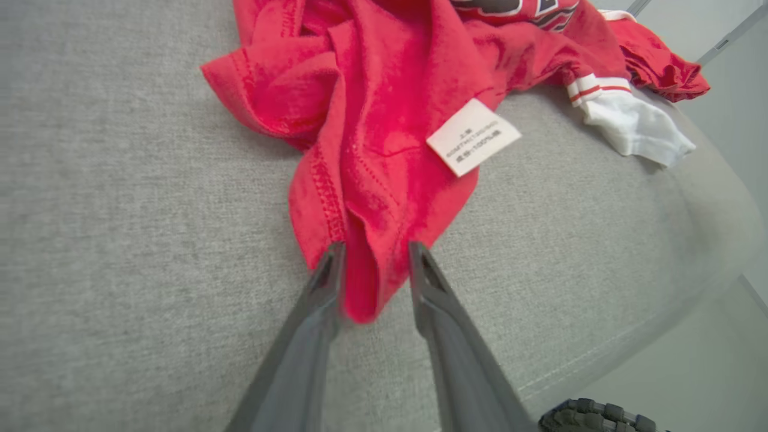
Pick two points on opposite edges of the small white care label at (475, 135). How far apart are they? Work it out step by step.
True span ≈ 2.6 cm
Edge pixels: (445, 163), (498, 115)
Span in the image = √((498 - 445)² + (163 - 115)²) = 72 px
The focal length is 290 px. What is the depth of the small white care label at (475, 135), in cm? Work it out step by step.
Distance = focal length × true span / span in the image = 290 × 2.6 / 72 = 10.5 cm
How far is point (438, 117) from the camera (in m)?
0.132
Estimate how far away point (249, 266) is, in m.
0.103
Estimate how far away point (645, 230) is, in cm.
21.2
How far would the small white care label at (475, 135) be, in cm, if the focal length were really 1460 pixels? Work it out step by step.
Distance = focal length × true span / span in the image = 1460 × 2.6 / 72 = 52.7 cm
